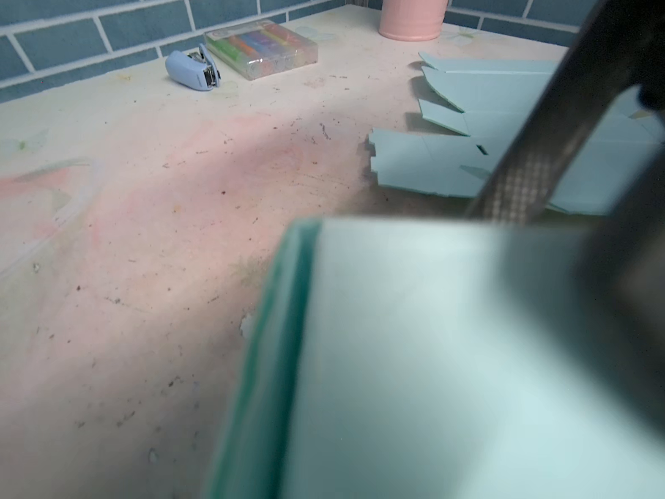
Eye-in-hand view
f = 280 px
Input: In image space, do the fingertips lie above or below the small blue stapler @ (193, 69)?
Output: below
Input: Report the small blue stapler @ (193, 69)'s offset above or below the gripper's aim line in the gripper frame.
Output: up by 5.1 in
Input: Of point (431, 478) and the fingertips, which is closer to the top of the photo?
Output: the fingertips
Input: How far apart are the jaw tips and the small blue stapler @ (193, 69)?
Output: 13.8 in
